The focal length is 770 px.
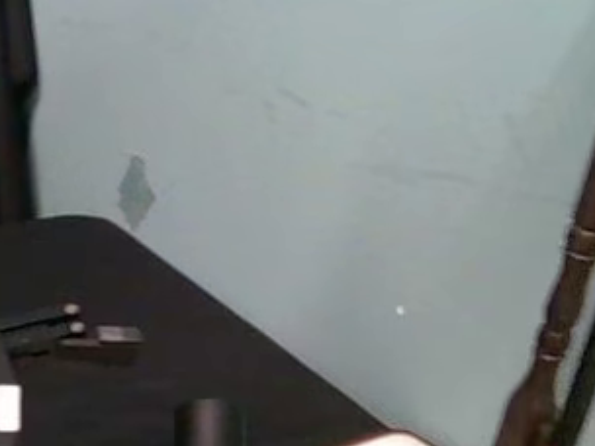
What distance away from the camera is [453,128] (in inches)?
17.24

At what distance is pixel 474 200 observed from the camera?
1.422ft

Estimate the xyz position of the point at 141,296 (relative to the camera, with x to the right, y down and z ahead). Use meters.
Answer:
(-0.127, 0.060, 0.619)

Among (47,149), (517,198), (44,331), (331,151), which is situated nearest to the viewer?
(44,331)

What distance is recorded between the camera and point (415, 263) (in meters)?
0.470

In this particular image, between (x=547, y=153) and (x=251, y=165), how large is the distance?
232 mm

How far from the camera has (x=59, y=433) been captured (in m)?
0.449

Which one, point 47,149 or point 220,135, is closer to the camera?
point 220,135

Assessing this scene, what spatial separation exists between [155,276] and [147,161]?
0.107 m

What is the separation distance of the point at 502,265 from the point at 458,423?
10.2 cm

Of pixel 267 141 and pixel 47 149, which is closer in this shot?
pixel 267 141

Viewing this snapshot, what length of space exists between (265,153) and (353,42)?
0.365 ft

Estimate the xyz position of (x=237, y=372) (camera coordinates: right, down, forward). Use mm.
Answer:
(-41, 104, 528)

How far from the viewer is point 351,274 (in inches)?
20.16

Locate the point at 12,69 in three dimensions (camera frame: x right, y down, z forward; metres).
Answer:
(-0.310, -0.169, 0.825)

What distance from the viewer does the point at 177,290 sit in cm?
63.1

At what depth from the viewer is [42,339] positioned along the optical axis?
0.975ft

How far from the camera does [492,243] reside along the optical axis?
0.428 m

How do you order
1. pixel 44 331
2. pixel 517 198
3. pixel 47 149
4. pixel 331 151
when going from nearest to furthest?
pixel 44 331, pixel 517 198, pixel 331 151, pixel 47 149

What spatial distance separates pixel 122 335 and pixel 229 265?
30.5 cm

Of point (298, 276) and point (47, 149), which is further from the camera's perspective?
point (47, 149)

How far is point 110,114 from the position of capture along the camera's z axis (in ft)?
2.376

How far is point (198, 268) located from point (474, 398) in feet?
0.904
